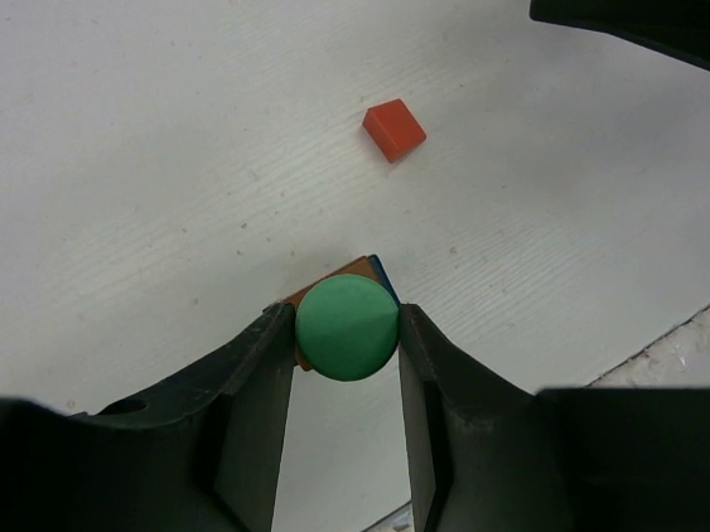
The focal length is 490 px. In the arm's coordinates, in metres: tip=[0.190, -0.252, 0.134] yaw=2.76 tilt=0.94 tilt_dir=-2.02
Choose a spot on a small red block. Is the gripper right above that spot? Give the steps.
Small red block: pixel (390, 121)
Where the gripper would land: (341, 338)
Offset right in the image ≈ 0.032 m
Offset up in the image ≈ 0.111 m
Image right, in the arm's axes = (cos(yaw), sin(yaw)) = (cos(2.76), sin(2.76)) = (-0.928, 0.372)
Image up, in the arm's axes = (-sin(yaw), cos(yaw)) = (-0.372, -0.928)
Move = offset right · image right + offset up · image up = 0.032 · (-0.928, 0.372) + 0.111 · (-0.372, -0.928) = (-0.071, -0.091) m
Goal = tip + move = (0.190, -0.252) + (-0.071, -0.091) = (0.119, -0.343) m
Distance to move = √((-0.071)² + (-0.091)²) = 0.115 m
Lined up (within 0.02 m)? 0.115 ≥ 0.02, so no
